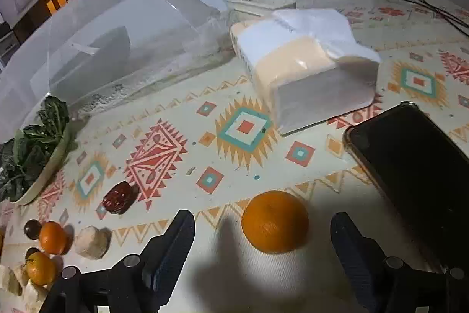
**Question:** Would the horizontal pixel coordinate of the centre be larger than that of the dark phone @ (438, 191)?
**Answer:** no

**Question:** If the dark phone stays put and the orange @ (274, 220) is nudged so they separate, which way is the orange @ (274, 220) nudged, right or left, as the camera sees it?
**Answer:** left

